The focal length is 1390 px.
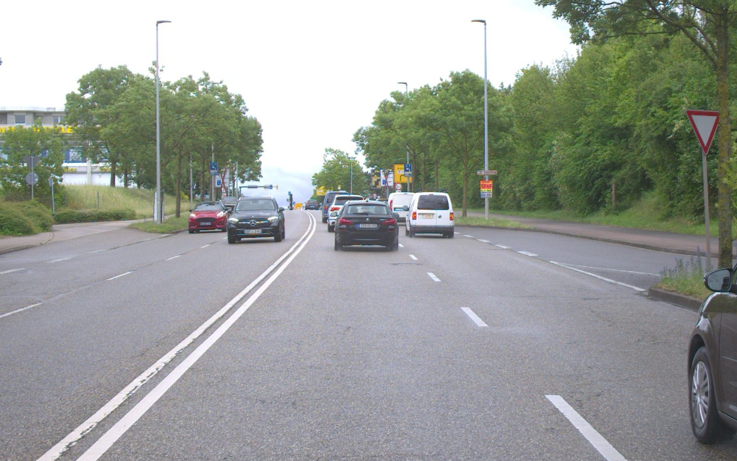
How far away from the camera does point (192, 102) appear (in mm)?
73520

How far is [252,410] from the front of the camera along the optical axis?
1038 centimetres

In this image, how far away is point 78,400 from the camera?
1095 centimetres

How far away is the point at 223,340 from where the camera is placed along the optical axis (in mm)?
15296

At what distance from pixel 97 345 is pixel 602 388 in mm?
5905

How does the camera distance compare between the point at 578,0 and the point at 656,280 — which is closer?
the point at 578,0

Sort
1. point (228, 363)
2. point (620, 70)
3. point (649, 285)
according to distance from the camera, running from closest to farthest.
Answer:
point (228, 363), point (649, 285), point (620, 70)

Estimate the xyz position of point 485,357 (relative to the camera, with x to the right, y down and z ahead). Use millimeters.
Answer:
(1179, 1271, 14011)

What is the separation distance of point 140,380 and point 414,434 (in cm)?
353

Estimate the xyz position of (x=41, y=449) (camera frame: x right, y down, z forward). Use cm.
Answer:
(-205, 136, 872)

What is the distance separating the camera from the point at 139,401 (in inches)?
417

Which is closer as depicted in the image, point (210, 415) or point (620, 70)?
point (210, 415)

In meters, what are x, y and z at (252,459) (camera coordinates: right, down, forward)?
(-0.70, 1.37, 8.38)

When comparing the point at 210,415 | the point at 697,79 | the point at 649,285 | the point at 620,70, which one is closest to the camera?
the point at 210,415

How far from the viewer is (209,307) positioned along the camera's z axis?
1979cm

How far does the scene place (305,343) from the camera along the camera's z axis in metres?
14.9

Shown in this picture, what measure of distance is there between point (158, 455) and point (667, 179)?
50.5 meters

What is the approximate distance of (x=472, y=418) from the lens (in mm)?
9837

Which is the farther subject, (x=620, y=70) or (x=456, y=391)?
(x=620, y=70)

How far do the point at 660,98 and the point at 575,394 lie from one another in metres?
40.7

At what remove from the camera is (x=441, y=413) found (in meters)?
10.2

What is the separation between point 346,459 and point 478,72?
68.0m

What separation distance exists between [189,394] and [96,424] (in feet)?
5.19
